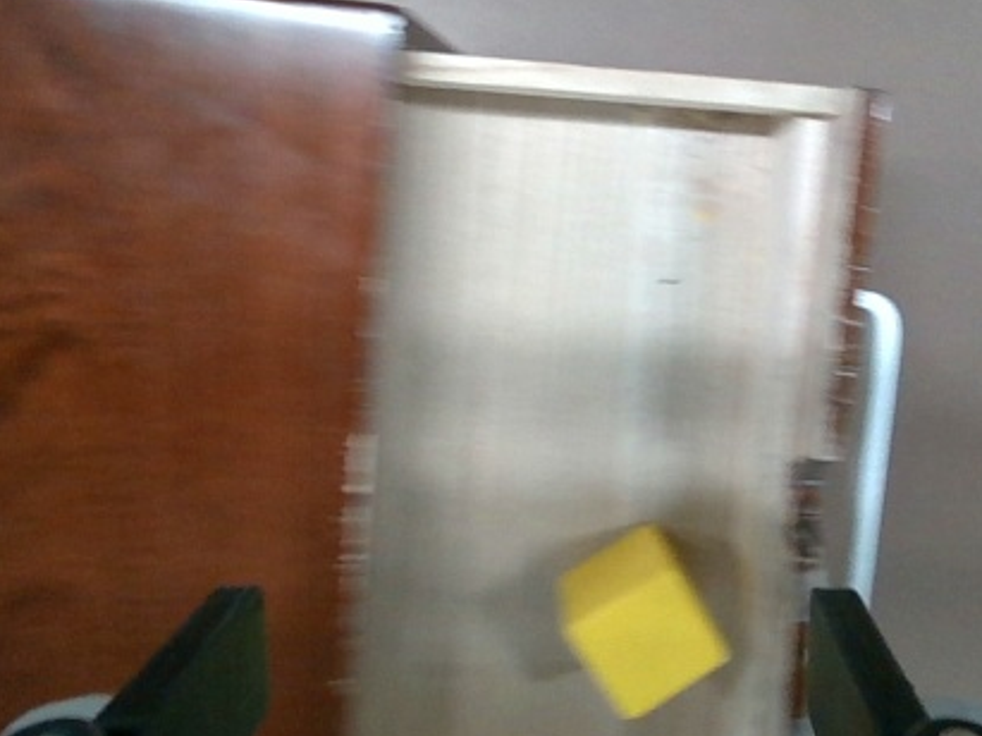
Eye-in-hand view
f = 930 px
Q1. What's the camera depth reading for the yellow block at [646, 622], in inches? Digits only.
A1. 14.7

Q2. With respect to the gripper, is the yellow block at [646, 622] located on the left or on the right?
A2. right

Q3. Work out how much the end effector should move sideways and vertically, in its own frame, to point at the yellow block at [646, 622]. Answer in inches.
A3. 1.2 to the right, then 4.0 down

